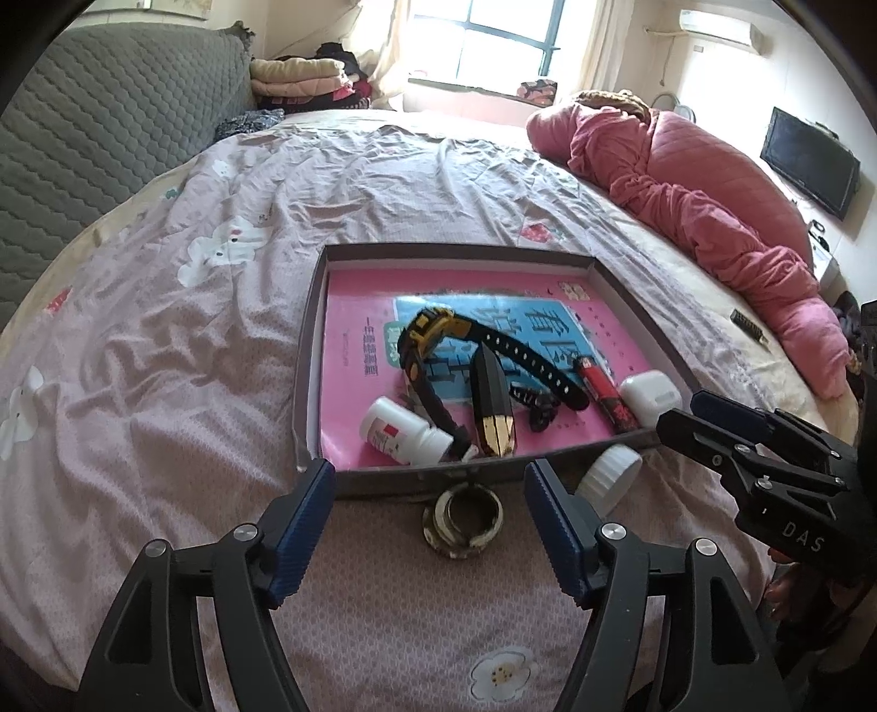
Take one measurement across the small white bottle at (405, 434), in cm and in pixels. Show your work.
Real size ≈ 2.6 cm
Endpoints: (391, 457), (418, 415)
Apparent size = √((418 - 391)² + (457 - 415)²) = 50 px
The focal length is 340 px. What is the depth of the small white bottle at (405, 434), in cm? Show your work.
Depth = focal length · real size / apparent size = 340 · 2.6 / 50 = 17.7 cm
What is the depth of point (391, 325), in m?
0.26
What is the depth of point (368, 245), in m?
0.30
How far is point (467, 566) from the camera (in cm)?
15.8
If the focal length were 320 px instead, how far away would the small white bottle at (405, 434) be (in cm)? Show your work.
Depth = focal length · real size / apparent size = 320 · 2.6 / 50 = 16.6 cm
